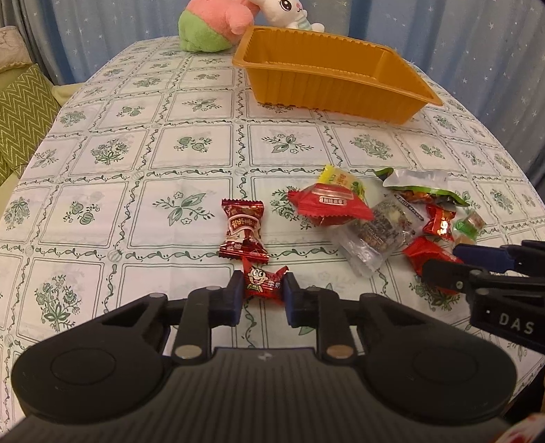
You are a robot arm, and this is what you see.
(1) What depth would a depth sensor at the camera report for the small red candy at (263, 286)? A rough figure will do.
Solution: Looking through the camera, the small red candy at (263, 286) is about 15 cm away.
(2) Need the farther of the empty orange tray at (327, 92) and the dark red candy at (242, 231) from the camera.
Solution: Between the empty orange tray at (327, 92) and the dark red candy at (242, 231), the one lying at greater depth is the empty orange tray.
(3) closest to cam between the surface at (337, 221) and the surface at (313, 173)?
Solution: In this photo, of the surface at (337, 221) and the surface at (313, 173), the one closer to the camera is the surface at (337, 221).
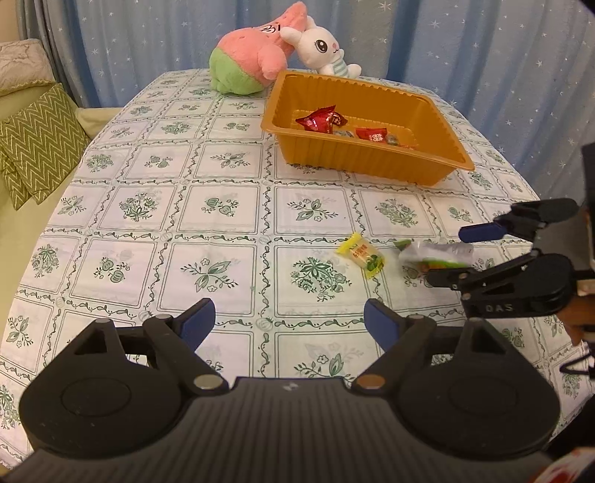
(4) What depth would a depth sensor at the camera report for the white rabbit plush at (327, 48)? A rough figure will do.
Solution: Looking through the camera, the white rabbit plush at (327, 48) is about 45 cm away.
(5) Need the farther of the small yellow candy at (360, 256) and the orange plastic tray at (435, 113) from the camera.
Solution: Between the small yellow candy at (360, 256) and the orange plastic tray at (435, 113), the one lying at greater depth is the orange plastic tray.
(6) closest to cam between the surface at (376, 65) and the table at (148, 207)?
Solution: In this photo, of the surface at (376, 65) and the table at (148, 207), the one closer to the camera is the table at (148, 207).
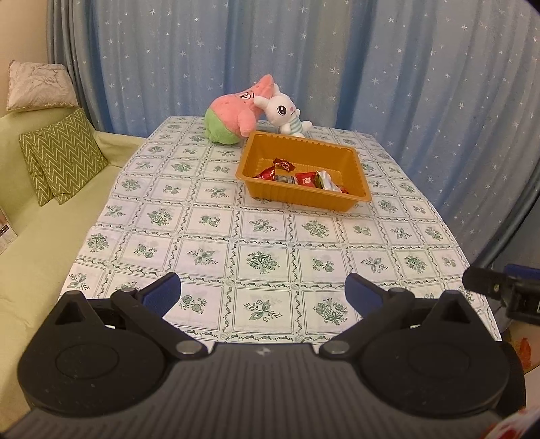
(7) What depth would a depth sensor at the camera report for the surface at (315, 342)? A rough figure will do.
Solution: Looking through the camera, the surface at (315, 342) is about 31 cm away.
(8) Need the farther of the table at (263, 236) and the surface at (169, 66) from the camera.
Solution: Between the table at (263, 236) and the surface at (169, 66), the one lying at greater depth is the surface at (169, 66).
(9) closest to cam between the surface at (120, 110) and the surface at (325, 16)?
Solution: In this photo, of the surface at (120, 110) and the surface at (325, 16), the one closer to the camera is the surface at (325, 16).
